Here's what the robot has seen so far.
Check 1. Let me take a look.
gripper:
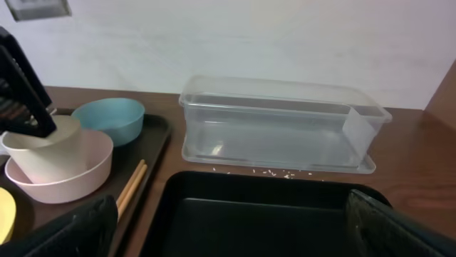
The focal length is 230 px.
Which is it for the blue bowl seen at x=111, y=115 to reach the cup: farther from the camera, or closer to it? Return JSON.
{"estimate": "closer"}
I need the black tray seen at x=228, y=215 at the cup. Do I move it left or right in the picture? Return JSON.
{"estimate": "left"}
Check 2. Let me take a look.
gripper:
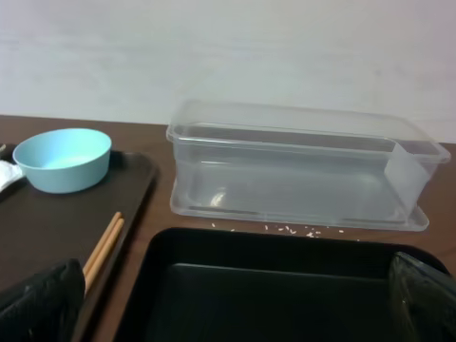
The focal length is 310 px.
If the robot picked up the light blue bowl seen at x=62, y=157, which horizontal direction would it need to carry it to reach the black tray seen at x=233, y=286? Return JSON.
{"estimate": "right"}
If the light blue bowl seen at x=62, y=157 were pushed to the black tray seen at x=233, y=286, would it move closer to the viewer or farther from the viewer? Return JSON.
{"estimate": "closer"}
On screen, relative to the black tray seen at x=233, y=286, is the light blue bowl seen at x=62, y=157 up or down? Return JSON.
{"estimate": "up"}
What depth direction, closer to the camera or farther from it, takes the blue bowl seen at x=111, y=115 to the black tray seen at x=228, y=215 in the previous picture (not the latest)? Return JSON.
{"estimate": "closer"}
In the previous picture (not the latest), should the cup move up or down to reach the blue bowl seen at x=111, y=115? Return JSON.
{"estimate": "up"}
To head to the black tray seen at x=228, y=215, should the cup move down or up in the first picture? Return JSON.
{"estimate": "down"}
